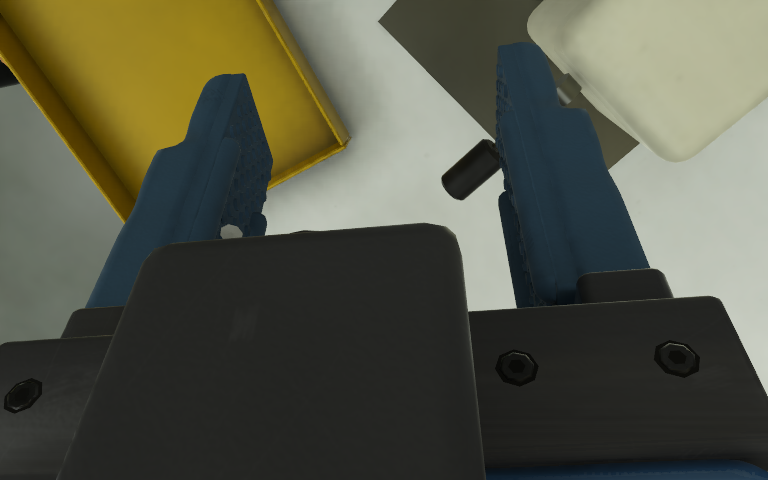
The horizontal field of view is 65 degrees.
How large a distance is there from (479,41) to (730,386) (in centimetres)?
37.5

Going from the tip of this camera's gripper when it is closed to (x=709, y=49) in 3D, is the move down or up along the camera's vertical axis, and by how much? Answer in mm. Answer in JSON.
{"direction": "up", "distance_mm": 35}

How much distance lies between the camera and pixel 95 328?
0.092 metres

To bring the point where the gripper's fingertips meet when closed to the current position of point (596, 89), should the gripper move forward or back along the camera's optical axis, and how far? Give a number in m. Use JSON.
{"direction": "forward", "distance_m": 0.082}

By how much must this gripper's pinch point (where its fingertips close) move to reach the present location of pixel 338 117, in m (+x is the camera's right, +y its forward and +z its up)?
(-0.031, 0.276, 0.054)

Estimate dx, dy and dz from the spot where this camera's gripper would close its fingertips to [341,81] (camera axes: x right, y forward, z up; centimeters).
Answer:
(-2.8, 27.2, 7.9)

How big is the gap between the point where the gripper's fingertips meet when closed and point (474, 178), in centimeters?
13.3

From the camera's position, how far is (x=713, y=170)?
0.427m

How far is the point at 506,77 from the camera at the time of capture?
5.16 inches

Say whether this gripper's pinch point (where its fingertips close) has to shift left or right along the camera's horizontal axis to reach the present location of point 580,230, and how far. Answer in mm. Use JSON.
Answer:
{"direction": "right", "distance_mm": 33}

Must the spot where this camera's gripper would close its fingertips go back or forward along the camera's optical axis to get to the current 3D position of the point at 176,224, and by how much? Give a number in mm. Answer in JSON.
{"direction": "back", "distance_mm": 44}

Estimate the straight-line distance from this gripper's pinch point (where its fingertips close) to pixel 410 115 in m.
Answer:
0.283

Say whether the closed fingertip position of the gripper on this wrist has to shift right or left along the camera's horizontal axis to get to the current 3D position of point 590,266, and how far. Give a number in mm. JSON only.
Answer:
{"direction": "right", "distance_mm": 33}

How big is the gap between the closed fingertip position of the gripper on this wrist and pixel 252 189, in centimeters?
3.8

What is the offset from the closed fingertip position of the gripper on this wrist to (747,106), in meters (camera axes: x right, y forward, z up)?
(0.139, 0.071, 0.016)

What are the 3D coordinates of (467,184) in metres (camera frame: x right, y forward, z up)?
(0.039, 0.282, 0.026)

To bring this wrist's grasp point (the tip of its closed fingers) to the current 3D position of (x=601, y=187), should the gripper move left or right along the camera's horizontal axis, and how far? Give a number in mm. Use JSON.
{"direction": "right", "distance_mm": 39}

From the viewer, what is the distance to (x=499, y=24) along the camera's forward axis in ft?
1.318

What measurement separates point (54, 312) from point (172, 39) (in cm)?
125.1

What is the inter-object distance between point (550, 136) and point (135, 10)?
1.288 ft
